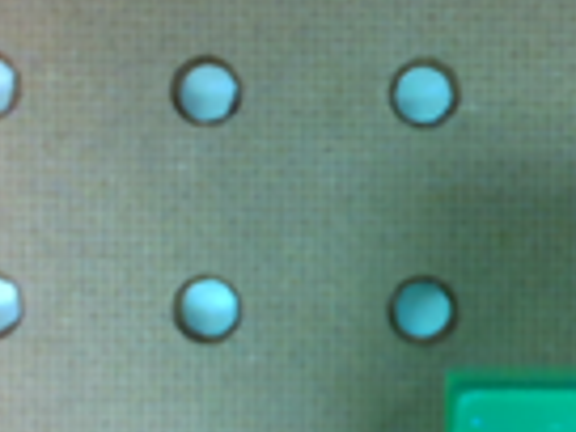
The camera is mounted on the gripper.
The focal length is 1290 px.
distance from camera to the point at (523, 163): 15 cm
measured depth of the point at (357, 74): 15 cm
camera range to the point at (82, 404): 15 cm
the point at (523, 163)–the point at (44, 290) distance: 6 cm
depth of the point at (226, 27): 15 cm
